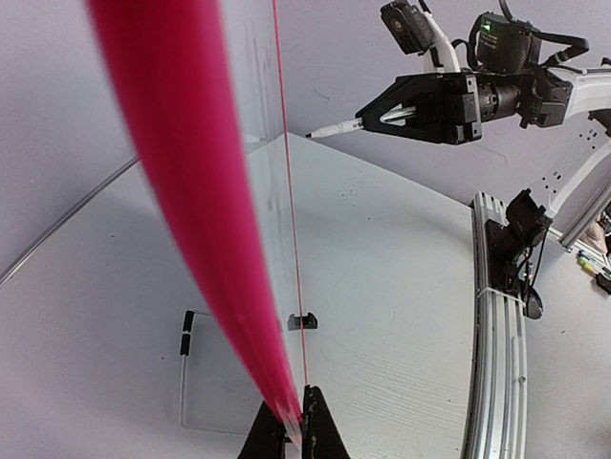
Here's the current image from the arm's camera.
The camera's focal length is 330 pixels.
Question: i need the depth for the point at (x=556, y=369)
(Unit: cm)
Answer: ~42.7 centimetres

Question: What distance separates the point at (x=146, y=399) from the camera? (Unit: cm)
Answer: ~30.8 centimetres

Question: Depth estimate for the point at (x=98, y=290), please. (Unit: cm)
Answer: ~38.2 centimetres

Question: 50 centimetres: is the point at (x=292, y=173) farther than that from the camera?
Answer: Yes

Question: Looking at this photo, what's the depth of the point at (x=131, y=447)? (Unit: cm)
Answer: ~26.8 centimetres

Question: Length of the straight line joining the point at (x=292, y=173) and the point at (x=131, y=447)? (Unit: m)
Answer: ~0.525 metres

